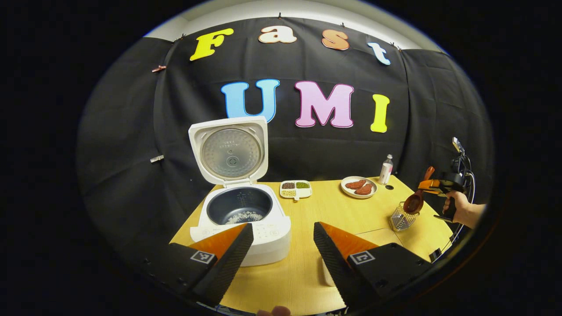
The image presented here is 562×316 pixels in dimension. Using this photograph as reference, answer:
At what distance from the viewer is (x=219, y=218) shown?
0.391 meters

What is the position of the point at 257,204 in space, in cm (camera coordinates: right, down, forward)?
(-8.7, 17.8, 48.1)

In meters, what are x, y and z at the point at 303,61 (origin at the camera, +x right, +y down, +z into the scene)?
(0.125, -0.643, 0.600)

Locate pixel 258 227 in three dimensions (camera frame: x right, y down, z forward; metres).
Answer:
(-0.046, 0.153, 0.255)

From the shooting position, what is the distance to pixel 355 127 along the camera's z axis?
2.435 feet

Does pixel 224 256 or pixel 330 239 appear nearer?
pixel 224 256

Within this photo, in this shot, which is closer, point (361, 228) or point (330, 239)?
point (330, 239)

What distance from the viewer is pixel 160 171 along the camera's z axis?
25.93 inches

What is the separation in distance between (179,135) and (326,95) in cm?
92.8

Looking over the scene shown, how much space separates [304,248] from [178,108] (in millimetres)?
1030

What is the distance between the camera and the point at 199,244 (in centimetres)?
8.3

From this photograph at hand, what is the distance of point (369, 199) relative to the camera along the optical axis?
0.563 metres

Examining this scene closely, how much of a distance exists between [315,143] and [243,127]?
0.506 metres

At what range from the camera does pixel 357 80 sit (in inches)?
24.39

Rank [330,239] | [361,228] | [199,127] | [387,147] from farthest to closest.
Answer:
[387,147], [361,228], [199,127], [330,239]

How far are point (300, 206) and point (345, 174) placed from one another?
1.530 ft

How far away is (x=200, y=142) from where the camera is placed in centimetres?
37.0

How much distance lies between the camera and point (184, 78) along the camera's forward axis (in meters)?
0.570

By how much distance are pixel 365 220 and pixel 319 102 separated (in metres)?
0.698

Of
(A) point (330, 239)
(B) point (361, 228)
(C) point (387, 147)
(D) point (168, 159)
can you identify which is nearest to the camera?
(A) point (330, 239)

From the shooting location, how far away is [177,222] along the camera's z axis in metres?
0.709

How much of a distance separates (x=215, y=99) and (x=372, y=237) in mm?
1048

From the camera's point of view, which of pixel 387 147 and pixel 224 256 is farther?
pixel 387 147
